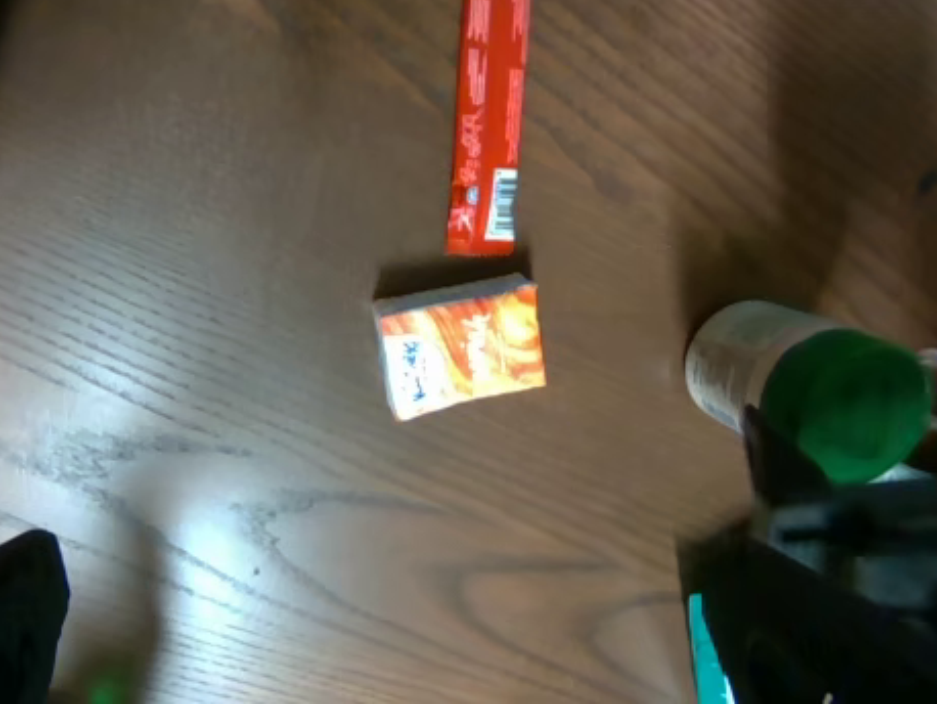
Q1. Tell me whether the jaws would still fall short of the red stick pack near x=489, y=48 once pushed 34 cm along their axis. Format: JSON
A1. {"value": false}

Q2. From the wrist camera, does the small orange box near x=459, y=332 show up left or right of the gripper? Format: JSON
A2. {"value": "right"}

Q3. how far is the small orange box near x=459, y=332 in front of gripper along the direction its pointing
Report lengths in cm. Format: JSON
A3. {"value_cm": 19.5}

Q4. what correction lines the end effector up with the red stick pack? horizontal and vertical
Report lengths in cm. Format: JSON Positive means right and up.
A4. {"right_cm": 4.8, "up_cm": 5.8}

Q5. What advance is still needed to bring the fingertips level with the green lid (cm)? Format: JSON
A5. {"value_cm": 16.7}

